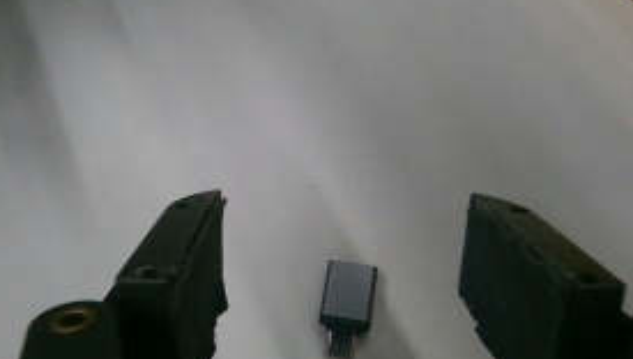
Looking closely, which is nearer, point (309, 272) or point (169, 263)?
point (169, 263)

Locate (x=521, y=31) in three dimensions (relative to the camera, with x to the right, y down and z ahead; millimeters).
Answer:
(73, -53, 182)

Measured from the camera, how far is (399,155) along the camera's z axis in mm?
166

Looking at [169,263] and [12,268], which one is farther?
[12,268]

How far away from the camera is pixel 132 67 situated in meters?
0.187

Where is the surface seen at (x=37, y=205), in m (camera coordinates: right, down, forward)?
(-0.096, 0.009, 0.167)

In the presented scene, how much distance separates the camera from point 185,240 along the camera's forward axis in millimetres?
82

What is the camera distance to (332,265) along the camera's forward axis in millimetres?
145

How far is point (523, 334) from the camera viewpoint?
0.081 metres

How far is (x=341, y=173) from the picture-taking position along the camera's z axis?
165 mm

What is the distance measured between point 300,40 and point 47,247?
11.5 cm

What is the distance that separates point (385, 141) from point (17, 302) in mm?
130

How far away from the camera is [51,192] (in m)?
0.168

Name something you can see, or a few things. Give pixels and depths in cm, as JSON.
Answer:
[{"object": "small dark adapter", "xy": [348, 304], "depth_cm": 13.9}]

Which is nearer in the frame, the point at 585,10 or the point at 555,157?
the point at 555,157

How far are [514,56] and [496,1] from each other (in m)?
0.025

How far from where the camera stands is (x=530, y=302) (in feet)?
0.259
